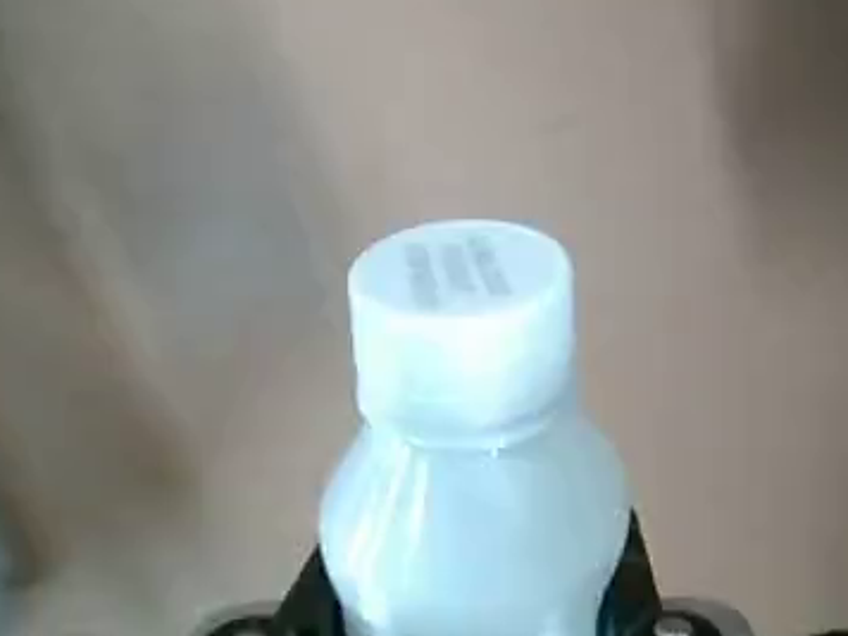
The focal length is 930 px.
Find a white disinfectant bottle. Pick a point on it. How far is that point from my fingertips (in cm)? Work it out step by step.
Where the fingertips would meet: at (490, 546), depth ≈ 15.6 cm
White disinfectant bottle: at (477, 499), depth ≈ 11.3 cm
Ahead = object depth - fingertip depth = 11.3 - 15.6 = -4.3 cm
Right of the fingertips ≈ 0.1 cm
Down from the fingertips ≈ -2.1 cm
Straight-line distance = sqrt(ahead^2 + right^2 + down^2) = sqrt((-4.3)^2 + 0.1^2 + (-2.1)^2) = 4.8 cm
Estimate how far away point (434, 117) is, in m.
0.241
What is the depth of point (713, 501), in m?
0.275
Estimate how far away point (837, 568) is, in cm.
27.9
